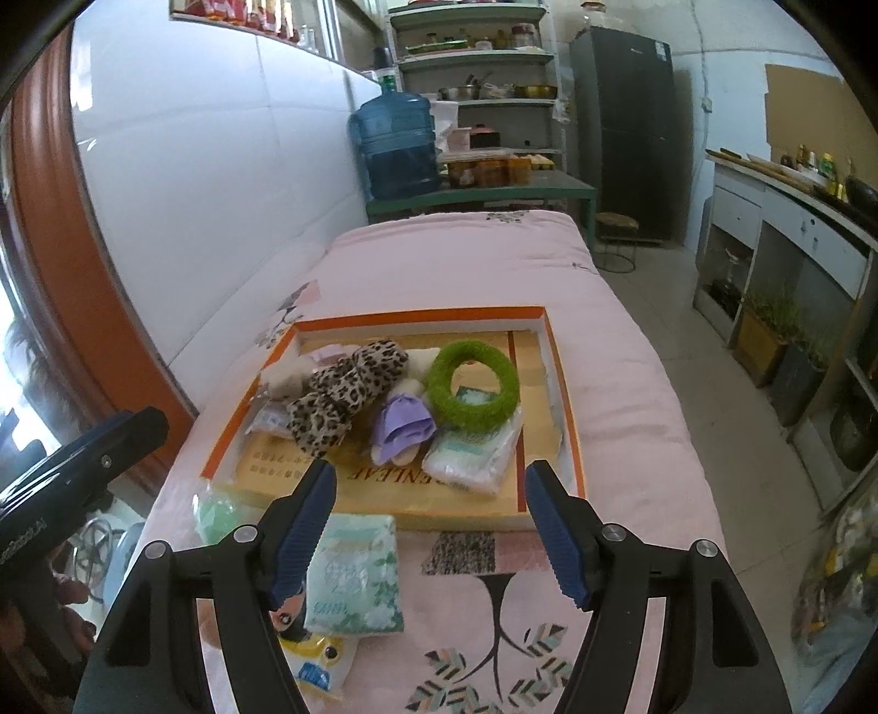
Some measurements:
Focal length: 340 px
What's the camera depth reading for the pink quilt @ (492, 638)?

15.4 cm

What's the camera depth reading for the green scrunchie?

22.7 cm

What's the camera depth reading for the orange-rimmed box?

26.9 cm

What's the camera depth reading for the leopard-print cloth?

25.0 cm

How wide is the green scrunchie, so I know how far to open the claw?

7.1 cm

